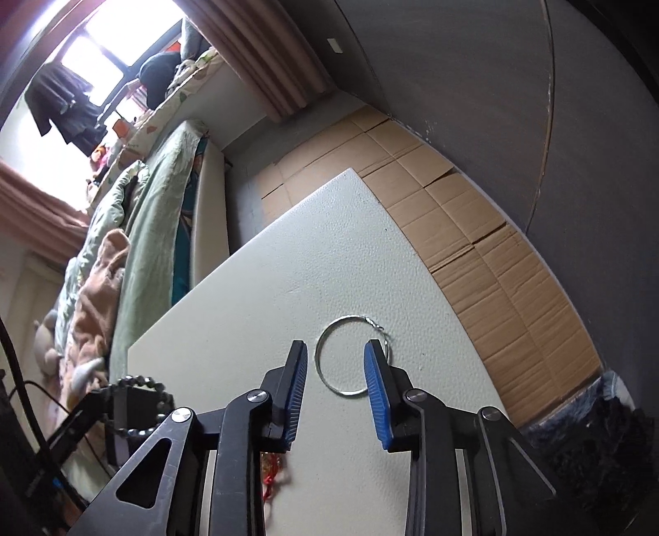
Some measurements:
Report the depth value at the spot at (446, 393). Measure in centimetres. 11.6
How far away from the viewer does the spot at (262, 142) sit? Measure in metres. 1.311
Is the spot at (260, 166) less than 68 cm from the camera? no
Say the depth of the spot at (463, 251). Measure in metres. 0.566
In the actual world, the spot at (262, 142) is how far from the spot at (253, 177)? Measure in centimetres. 33.5
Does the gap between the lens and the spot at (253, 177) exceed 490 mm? yes
